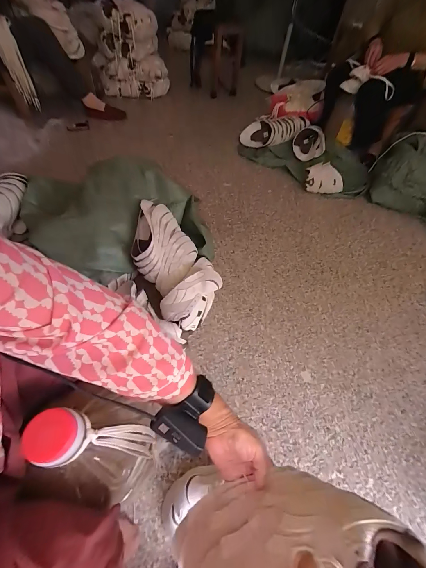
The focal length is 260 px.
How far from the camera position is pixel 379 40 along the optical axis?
4.077 ft

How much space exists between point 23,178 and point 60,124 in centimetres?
48.1

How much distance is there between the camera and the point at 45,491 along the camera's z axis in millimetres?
330

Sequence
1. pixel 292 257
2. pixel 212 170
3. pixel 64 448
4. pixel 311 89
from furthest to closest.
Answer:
pixel 311 89 > pixel 212 170 > pixel 292 257 > pixel 64 448

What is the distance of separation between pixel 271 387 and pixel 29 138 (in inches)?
64.77

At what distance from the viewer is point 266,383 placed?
2.511 ft

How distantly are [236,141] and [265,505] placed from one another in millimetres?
1539

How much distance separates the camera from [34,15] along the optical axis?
1.110 metres

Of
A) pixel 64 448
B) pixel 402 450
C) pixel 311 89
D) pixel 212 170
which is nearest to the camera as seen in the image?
pixel 64 448

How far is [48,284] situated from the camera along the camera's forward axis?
0.724 feet

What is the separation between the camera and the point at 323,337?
0.873 m

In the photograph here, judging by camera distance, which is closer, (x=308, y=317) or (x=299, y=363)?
(x=299, y=363)

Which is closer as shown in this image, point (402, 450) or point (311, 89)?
point (402, 450)

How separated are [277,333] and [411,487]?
19.70 inches

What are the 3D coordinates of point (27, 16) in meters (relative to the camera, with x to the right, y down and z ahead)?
(-0.839, -1.208, 1.152)

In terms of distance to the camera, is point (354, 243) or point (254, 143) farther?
point (254, 143)

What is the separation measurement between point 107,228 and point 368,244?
107.8cm

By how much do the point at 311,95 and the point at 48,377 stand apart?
6.530ft

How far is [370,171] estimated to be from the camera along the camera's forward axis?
1.362 metres

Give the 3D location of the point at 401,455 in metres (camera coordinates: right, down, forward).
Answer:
(0.508, 0.461, 0.688)

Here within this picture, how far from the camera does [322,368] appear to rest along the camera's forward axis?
0.809 metres

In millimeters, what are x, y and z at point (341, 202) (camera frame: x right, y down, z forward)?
(649, -413, 1291)

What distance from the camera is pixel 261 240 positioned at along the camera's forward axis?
3.586 feet
